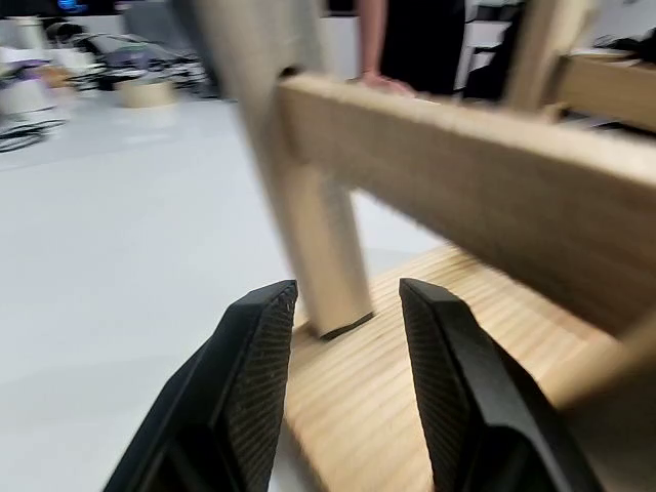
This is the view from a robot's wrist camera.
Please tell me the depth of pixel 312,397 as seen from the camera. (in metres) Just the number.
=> 0.145
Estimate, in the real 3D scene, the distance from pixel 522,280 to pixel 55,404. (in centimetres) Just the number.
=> 21.2
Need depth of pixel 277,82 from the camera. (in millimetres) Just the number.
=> 109
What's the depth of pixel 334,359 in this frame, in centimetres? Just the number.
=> 16.3
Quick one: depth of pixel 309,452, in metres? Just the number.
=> 0.127
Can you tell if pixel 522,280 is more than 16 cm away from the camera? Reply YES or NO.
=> NO.
